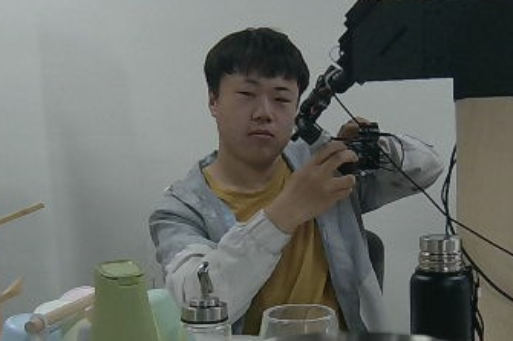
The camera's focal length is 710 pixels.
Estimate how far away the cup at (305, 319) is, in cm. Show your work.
Real size ≈ 6.4 cm
Endpoints: (261, 322), (336, 317)
Size in the image = √((336 - 261)² + (322 - 317)²) = 75 px
Depth = focal length · real size / size in the image = 710 · 6.4 / 75 = 60.6 cm
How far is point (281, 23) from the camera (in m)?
2.39
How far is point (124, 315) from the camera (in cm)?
61.1
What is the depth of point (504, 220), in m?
1.06
